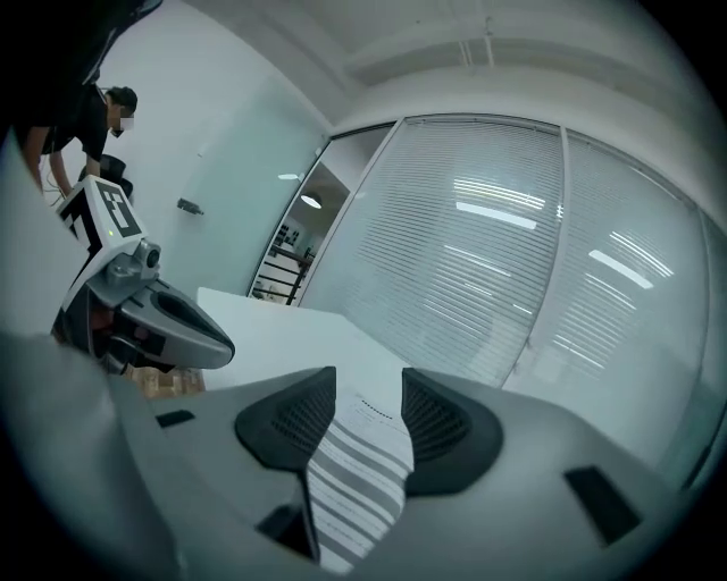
Along the viewing direction, how far away is pixel x=265, y=203?
=> 132.8 cm.
how much farther is pixel x=231, y=285 compared to pixel x=272, y=148
=> 24.9 cm.
What's the range from the camera to pixel x=376, y=230?
=> 84.0 cm.
Please identify which of pixel x=485, y=342 and pixel x=226, y=261 is nearest the camera.
=> Pixel x=485, y=342.
Estimate the distance between the camera and pixel x=285, y=145.
=> 120.0 cm.
Distance between pixel x=265, y=203 and pixel x=285, y=145 please
=> 56.5 cm.
What's the 3D distance pixel x=226, y=261 to pixel x=272, y=148?
=> 107.8 cm.
